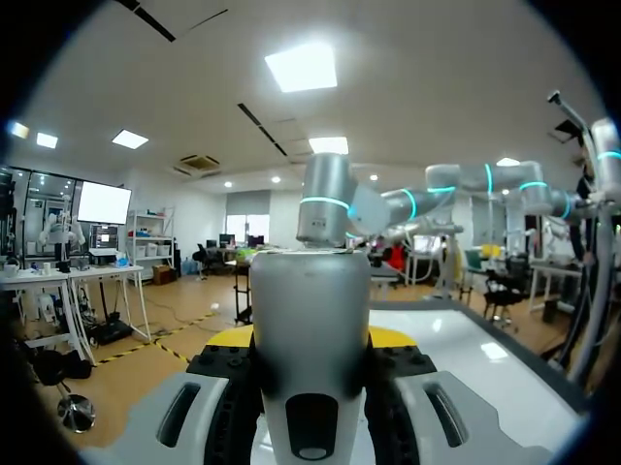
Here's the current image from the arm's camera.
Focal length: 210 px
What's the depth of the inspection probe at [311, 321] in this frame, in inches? 2.9
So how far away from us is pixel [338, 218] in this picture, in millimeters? 384
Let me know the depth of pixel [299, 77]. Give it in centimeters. 150.6
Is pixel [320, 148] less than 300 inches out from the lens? yes
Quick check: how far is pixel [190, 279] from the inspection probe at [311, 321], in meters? 5.051
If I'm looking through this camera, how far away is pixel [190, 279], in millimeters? 4106
